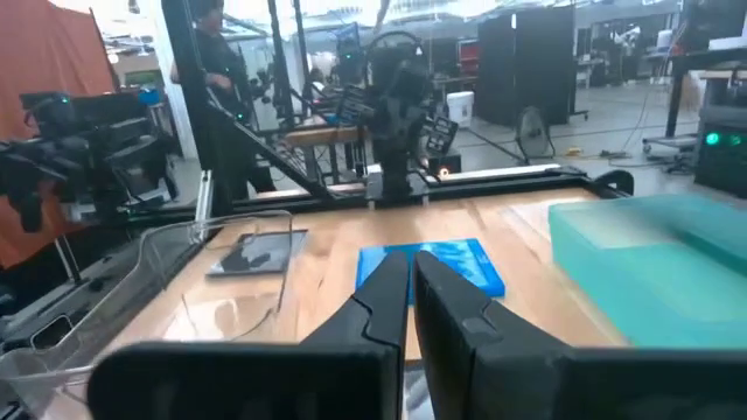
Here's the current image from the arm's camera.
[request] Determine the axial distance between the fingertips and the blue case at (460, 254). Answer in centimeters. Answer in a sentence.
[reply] For the fingertips to be even with the blue case at (460, 254), the arm must advance 35.1 cm.
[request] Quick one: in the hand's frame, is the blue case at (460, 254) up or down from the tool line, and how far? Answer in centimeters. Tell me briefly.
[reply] Go 17.8 cm down.
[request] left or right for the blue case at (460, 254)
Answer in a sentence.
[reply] Relative to the end effector, the blue case at (460, 254) falls on the right.
